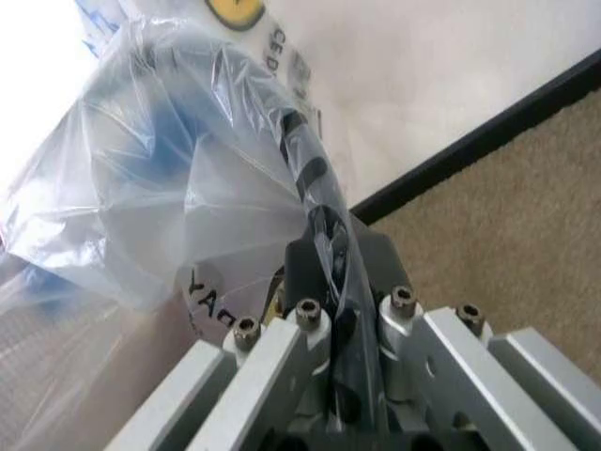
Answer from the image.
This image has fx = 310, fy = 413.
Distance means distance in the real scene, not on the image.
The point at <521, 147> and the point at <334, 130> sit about 277 millimeters from each other.
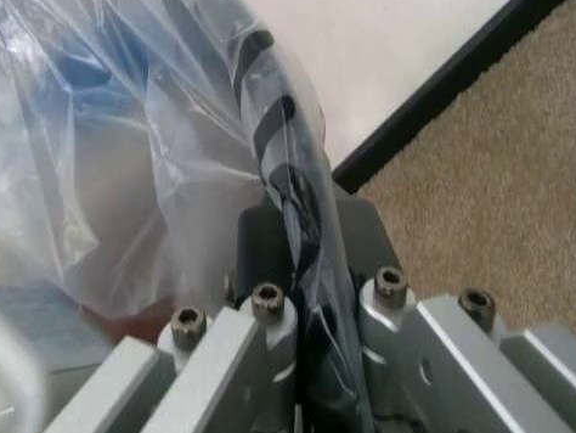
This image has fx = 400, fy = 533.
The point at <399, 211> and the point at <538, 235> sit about 150 millimeters from each other.
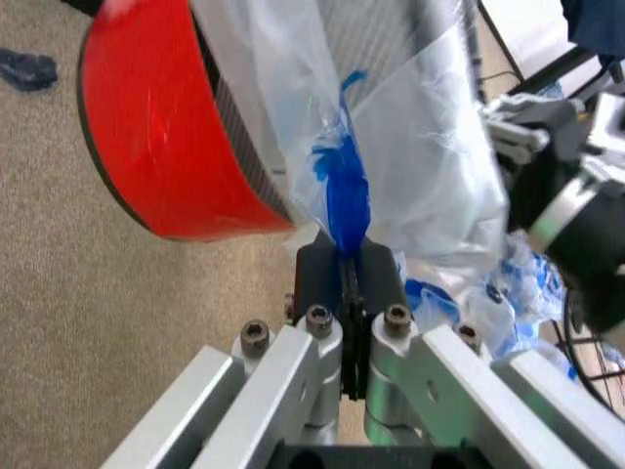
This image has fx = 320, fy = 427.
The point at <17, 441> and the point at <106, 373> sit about 83 millimeters from each other.
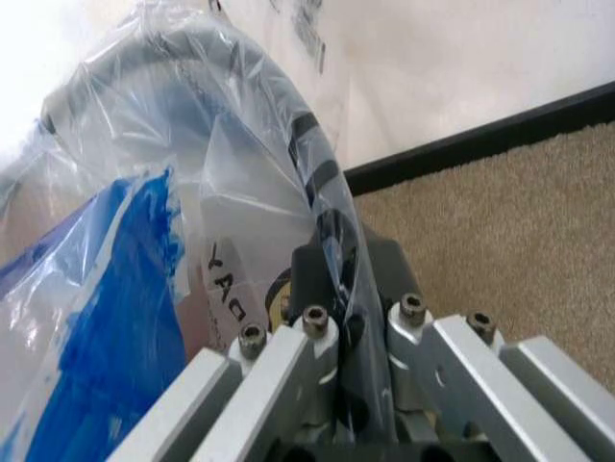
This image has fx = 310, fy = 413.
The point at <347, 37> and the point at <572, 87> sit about 290 millimeters from each other.
